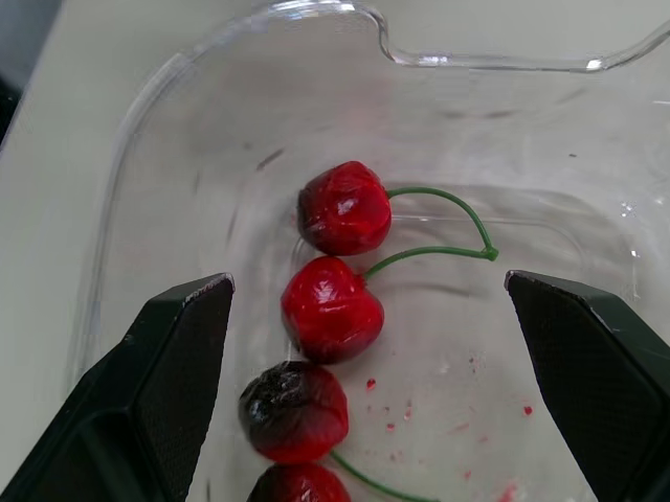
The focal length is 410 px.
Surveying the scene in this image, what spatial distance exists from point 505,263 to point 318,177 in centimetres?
6.8

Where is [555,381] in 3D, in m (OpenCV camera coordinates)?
(0.044, 0.026, 0.081)

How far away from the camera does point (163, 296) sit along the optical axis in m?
0.078

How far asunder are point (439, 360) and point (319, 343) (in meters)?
0.043

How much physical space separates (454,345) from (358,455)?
0.047 m

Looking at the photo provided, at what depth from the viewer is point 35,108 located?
0.158 metres

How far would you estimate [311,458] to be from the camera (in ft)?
0.373

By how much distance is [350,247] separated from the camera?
4.81 inches

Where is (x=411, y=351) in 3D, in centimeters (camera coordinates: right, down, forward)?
(2.5, 3.3, 13.5)

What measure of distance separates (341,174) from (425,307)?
2.06 inches

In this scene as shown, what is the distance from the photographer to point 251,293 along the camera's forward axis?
0.142m

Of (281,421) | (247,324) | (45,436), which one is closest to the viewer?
(45,436)

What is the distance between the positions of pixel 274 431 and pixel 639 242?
131 mm

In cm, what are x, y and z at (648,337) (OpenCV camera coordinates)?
(5.1, 1.4, 6.5)

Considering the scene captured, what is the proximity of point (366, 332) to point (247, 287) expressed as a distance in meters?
0.048

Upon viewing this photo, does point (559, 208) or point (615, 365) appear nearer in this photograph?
point (615, 365)

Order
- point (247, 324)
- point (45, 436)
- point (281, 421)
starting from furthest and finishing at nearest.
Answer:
point (247, 324), point (281, 421), point (45, 436)

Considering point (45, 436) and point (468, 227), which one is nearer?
point (45, 436)

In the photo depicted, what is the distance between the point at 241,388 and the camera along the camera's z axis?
13.7 centimetres

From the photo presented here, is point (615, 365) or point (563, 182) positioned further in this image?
point (563, 182)

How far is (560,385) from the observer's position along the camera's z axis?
0.079 m

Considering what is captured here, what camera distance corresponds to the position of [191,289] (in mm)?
83

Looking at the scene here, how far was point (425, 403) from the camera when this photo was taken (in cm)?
13.2
